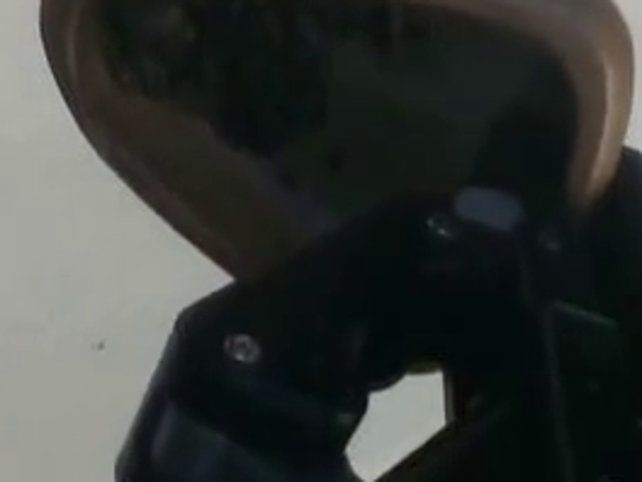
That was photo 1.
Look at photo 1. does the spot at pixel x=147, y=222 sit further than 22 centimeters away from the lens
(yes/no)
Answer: Yes
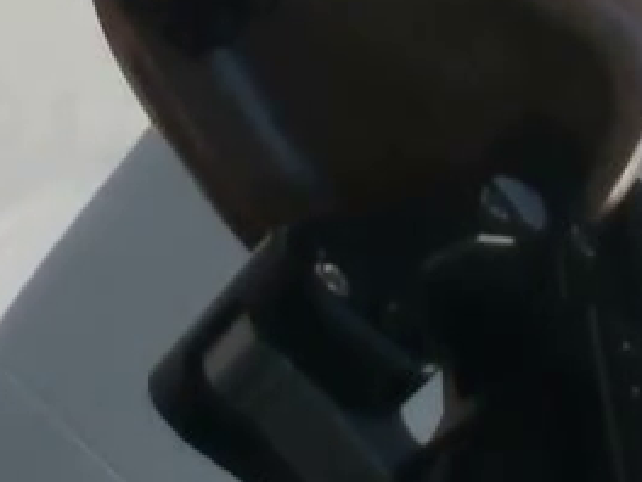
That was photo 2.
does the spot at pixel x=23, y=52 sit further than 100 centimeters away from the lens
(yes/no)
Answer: No
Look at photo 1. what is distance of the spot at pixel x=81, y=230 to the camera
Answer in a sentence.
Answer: The camera sees the spot at pixel x=81, y=230 at a depth of 48.8 centimeters.
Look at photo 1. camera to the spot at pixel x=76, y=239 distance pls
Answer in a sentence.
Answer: The z-distance from the camera to the spot at pixel x=76, y=239 is 49.0 centimeters.
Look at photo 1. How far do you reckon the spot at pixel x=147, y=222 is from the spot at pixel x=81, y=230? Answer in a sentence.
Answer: As the crow flies, the spot at pixel x=147, y=222 to the spot at pixel x=81, y=230 is 2.5 centimeters.
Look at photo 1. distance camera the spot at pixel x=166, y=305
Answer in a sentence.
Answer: The z-distance from the camera to the spot at pixel x=166, y=305 is 53.9 centimeters.
